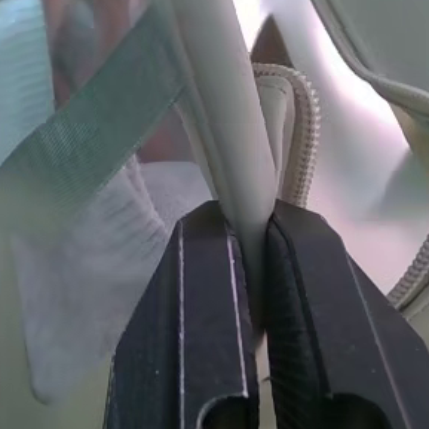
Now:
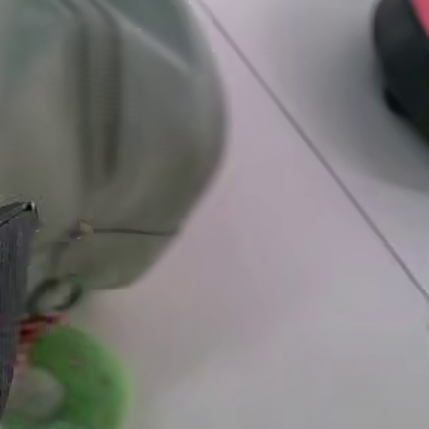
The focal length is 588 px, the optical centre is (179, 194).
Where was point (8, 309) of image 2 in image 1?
on the gripper
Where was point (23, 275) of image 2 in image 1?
on the gripper
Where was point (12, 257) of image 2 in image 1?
on the gripper
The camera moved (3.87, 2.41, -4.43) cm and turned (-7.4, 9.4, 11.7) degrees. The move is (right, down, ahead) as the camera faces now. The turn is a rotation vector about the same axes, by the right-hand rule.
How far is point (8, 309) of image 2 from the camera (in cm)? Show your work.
Same point in image 1: it moves with the camera, so can't triangulate
Depth by eye ≈ 8.9 cm
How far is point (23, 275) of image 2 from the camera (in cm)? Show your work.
Same point in image 1: it moves with the camera, so can't triangulate
Depth by eye ≈ 10.1 cm
